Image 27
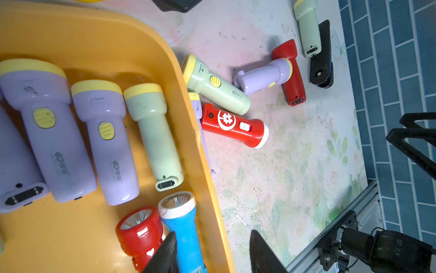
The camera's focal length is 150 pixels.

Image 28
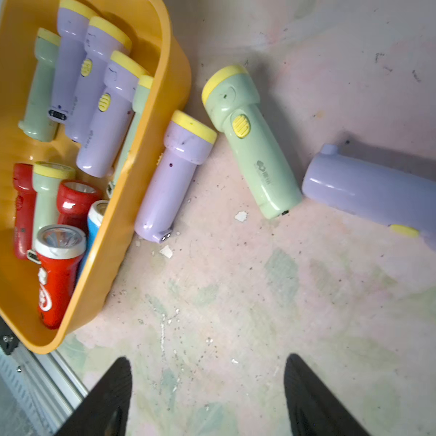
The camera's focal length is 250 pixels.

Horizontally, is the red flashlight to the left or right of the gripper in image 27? left
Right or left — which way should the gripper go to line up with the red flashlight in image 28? left
